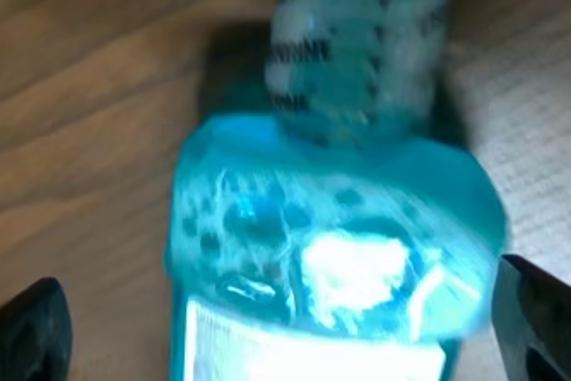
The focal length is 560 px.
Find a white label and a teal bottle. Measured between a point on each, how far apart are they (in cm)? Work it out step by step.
White label: pixel (264, 375), depth ≈ 11.9 cm
Teal bottle: pixel (335, 241), depth ≈ 10.5 cm
Offset across the image ≈ 3.5 cm
Depth offset = 11.9 - 10.5 = 1.4 cm
Distance = √(offset across the image² + depth offset²) = √(3.5² + 1.4²) = 3.8 cm
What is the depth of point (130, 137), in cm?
15.1
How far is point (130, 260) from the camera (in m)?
0.166
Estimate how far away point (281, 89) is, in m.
0.107
